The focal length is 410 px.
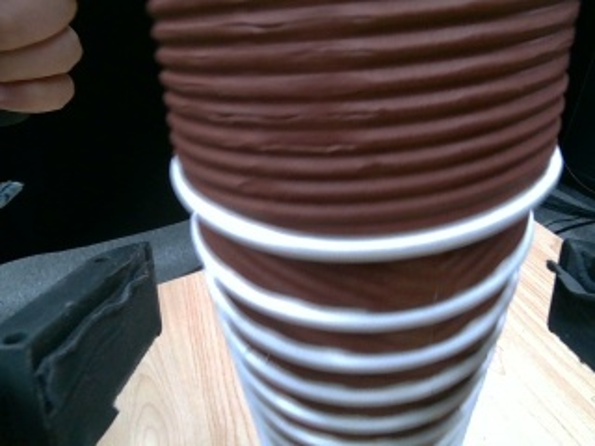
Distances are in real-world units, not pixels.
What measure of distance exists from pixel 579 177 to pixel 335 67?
1773mm

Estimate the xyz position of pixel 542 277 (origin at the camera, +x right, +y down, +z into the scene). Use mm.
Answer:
(259, 58, 412)

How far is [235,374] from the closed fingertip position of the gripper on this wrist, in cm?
29.5

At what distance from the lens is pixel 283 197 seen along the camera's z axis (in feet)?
0.245

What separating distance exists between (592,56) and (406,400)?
5.136ft

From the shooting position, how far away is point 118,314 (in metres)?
0.075

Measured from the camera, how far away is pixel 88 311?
7.0cm

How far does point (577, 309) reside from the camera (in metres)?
0.082

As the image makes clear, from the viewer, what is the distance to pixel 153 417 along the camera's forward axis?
346 mm

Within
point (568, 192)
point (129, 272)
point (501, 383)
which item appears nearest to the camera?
point (129, 272)

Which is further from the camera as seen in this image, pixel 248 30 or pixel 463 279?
pixel 463 279

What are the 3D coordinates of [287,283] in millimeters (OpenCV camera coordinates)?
(-2, 13, 84)

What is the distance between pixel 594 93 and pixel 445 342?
1.605 m

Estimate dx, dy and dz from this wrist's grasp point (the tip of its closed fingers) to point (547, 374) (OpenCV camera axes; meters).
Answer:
(0.197, 0.122, 0.218)

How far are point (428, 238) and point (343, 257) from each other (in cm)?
1.6

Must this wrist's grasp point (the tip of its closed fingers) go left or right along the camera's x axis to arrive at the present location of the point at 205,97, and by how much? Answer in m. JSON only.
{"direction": "left", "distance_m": 0.031}

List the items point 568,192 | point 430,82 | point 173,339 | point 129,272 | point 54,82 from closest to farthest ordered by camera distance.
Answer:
point 430,82
point 129,272
point 54,82
point 173,339
point 568,192

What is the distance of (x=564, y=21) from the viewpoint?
0.064 meters

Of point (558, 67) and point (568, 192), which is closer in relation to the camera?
point (558, 67)

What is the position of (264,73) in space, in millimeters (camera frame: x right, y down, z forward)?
(-5, -24, 65)

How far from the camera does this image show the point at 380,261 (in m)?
0.077

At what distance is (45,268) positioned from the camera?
1.633m

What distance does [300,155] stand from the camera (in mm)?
69

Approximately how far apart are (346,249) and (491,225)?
2.8cm

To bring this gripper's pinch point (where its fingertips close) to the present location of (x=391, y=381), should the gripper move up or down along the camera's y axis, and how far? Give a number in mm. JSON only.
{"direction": "down", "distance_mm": 32}

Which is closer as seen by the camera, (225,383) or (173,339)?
(225,383)

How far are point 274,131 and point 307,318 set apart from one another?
40 millimetres
